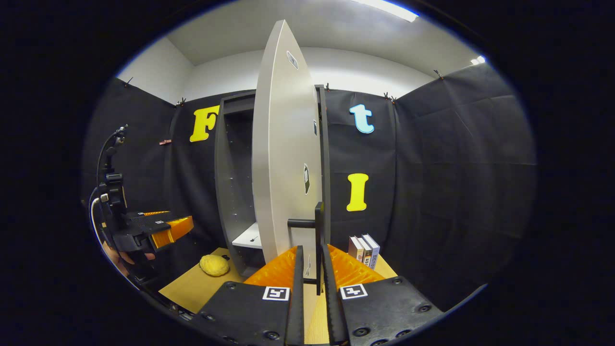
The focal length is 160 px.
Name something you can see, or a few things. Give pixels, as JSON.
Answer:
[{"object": "wooden table", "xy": [187, 288]}, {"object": "door", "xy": [286, 158]}]

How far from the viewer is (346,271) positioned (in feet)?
0.284

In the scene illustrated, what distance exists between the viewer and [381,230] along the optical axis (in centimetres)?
136.1

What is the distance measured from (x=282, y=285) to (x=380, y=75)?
203.8 centimetres

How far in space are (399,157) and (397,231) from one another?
0.817m

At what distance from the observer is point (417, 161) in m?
1.073

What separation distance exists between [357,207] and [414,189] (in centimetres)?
55.7

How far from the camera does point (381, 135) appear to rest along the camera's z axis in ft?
4.301

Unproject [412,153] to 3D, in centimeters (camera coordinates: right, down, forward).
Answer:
(91.3, -23.3, 112.8)

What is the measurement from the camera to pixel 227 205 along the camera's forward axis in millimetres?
615

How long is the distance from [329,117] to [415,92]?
34.24 inches

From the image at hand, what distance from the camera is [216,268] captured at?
0.659 meters

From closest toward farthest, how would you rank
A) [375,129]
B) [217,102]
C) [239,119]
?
[239,119], [217,102], [375,129]

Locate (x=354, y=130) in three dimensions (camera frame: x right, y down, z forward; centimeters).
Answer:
(41.4, -47.3, 129.0)

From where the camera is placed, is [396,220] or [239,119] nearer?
[239,119]

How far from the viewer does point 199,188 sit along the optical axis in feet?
3.187

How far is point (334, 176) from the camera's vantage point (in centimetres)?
130.0

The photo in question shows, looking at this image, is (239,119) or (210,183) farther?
(210,183)
